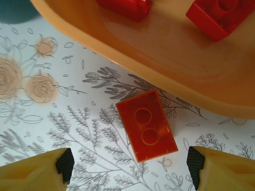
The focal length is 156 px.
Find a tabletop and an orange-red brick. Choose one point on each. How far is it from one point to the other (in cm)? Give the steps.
Tabletop: pixel (59, 99), depth ≈ 14.3 cm
Orange-red brick: pixel (146, 125), depth ≈ 11.4 cm
Offset in the image plane ≈ 7.9 cm
Depth offset = 14.3 − 11.4 = 2.9 cm
Straight-line distance = √(offset in the image plane² + depth offset²) = √(7.9² + 2.9²) = 8.4 cm
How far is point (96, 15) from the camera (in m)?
0.125
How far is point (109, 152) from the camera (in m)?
0.141
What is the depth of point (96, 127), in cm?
14.1
